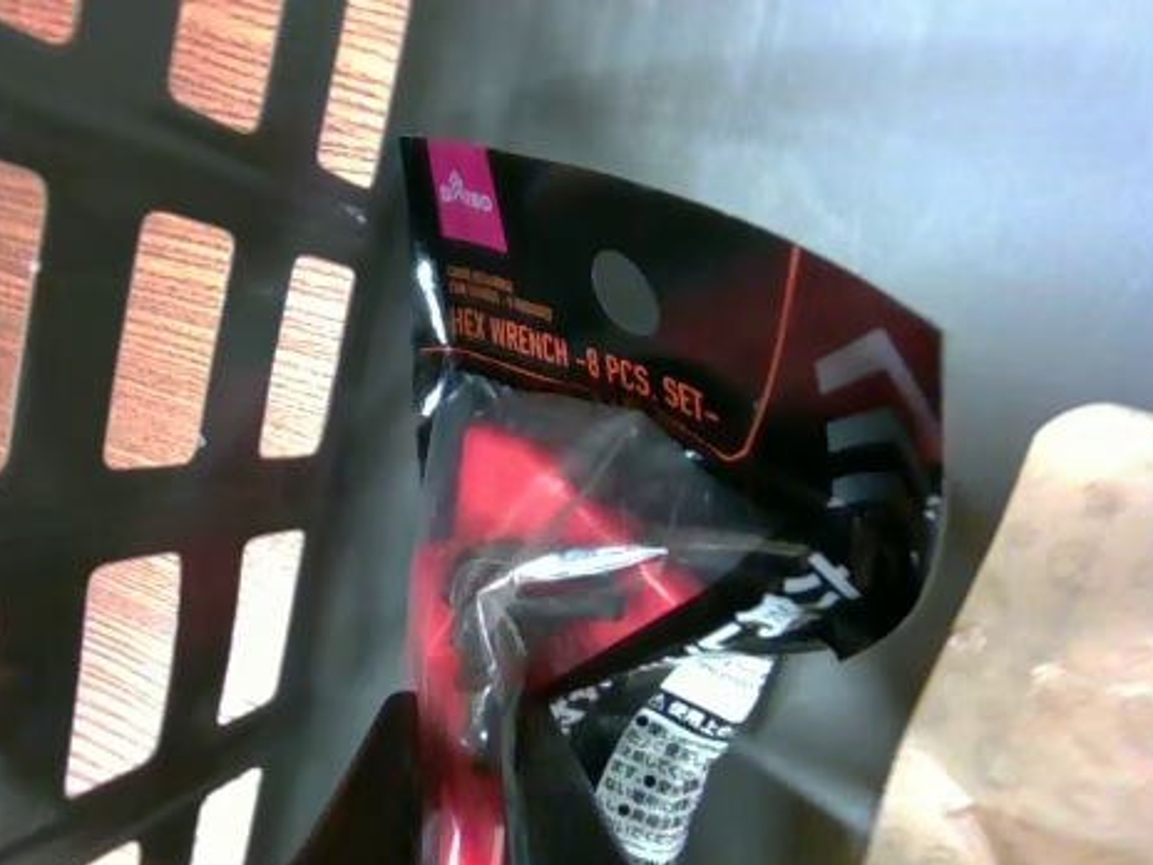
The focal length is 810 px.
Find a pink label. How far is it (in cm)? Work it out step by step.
Pixel: (460, 170)
Edges: (455, 143), (475, 243)
Size in pixels = √((475 − 455)² + (243 − 143)²) = 102 px
Physical size ≈ 1.2 cm
Distance from the camera = focal length × physical size ÷ size in pixels = 810 × 1.2 ÷ 102 = 9.5 cm
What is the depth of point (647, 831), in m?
0.100
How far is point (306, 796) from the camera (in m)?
0.127
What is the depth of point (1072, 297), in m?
0.095
